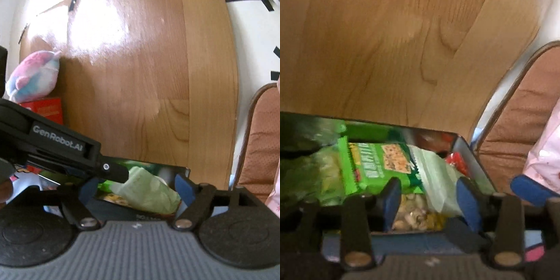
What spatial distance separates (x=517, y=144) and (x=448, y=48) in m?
0.232

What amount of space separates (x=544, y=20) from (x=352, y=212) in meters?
0.348

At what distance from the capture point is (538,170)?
1.248 feet

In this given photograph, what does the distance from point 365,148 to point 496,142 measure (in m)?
0.257

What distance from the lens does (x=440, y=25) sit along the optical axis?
0.264 m

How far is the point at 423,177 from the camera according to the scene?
0.676 ft

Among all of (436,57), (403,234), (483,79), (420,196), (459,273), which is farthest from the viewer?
(483,79)

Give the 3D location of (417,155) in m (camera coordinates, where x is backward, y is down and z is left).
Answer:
(-0.223, 0.013, 0.002)

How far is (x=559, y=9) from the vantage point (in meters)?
0.290

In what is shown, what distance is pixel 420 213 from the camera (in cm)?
18.2

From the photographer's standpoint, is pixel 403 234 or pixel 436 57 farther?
pixel 436 57

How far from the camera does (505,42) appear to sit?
0.292 meters

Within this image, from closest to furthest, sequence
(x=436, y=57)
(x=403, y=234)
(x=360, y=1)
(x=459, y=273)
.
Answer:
(x=459, y=273)
(x=403, y=234)
(x=360, y=1)
(x=436, y=57)

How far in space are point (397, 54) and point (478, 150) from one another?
0.218 meters

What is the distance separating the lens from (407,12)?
24.7 centimetres

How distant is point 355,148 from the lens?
23.6cm

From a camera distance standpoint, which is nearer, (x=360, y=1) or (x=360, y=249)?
(x=360, y=249)

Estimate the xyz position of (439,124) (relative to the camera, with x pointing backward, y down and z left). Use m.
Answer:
(-0.382, -0.022, -0.029)

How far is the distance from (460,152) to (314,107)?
191 mm

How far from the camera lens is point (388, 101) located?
1.093ft

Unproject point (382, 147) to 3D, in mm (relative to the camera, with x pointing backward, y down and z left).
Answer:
(-247, 7, 36)

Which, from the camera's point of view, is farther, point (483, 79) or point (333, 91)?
point (483, 79)

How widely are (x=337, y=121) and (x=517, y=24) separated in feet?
0.776
